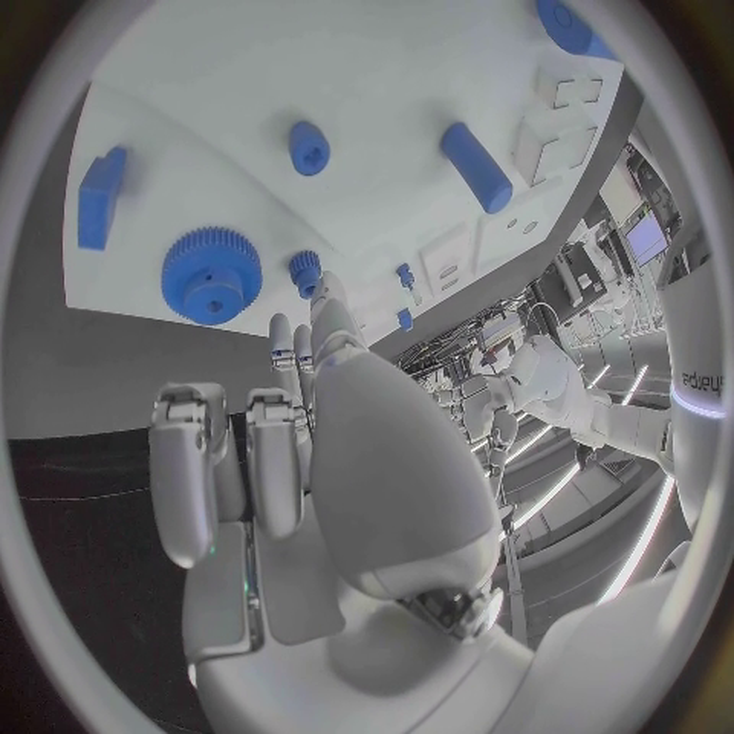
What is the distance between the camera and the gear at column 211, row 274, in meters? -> 0.086 meters, roughly.
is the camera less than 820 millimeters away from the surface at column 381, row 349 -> Yes.
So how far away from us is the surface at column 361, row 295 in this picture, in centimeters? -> 21.1 centimeters from the camera.
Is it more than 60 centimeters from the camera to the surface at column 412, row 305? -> No.
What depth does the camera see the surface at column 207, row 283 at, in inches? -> It's roughly 3.3 inches from the lens.
